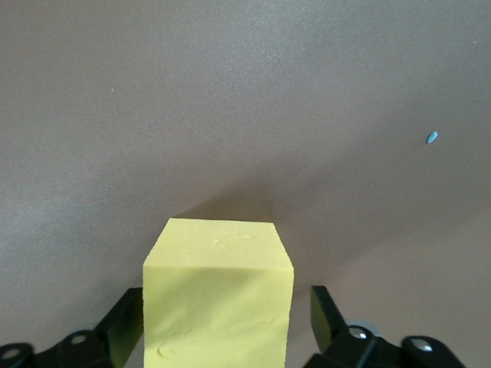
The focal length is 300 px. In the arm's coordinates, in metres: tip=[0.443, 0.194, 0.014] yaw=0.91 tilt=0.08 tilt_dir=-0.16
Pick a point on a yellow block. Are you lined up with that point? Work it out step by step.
Yellow block: at (219, 300)
Where the gripper would land: (227, 293)
Error right in the picture ~ -0.003 m
Error up in the picture ~ 0.019 m (measured in the arm's xy plane; from this camera angle, the point appears below the landing spot)
Picture right, in the arm's axes = (cos(yaw), sin(yaw)) = (cos(0.91), sin(0.91)) = (0.614, 0.790)
Picture up, in the arm's axes = (-sin(yaw), cos(yaw)) = (-0.790, 0.614)
Move = error right * picture right + error up * picture up = -0.003 * (0.614, 0.790) + 0.019 * (-0.790, 0.614) = (-0.017, 0.009) m
Target = tip + move = (0.443, 0.194) + (-0.017, 0.009) = (0.426, 0.203) m
Distance to move = sqrt((-0.017)**2 + 0.009**2) = 0.019 m
Lined up (within 0.02 m)? 0.019 < 0.02, so yes
